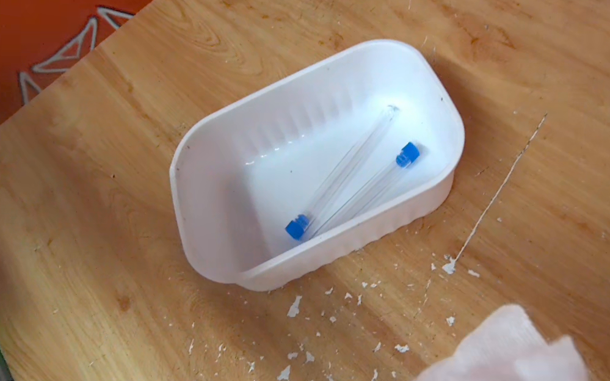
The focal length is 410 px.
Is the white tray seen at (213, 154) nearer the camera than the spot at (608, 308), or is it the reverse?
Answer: the spot at (608, 308)
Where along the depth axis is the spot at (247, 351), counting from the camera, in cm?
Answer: about 36.0 cm
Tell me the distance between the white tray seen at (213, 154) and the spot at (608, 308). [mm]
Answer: about 373 mm
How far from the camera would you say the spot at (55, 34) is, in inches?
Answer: about 26.6 in
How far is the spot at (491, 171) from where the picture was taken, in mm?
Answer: about 364 mm
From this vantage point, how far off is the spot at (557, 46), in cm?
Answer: about 40.7 cm
